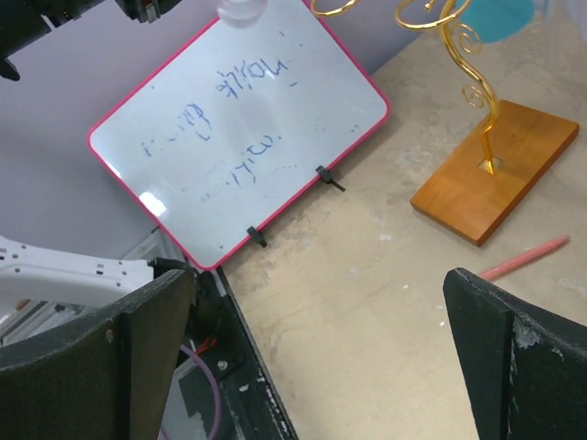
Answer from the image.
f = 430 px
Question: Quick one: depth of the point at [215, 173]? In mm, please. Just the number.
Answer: 715

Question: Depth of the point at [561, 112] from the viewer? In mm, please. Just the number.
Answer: 588

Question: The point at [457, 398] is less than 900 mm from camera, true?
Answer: yes

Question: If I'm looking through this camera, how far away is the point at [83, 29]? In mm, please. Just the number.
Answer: 656

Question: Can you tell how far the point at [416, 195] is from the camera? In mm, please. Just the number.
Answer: 613

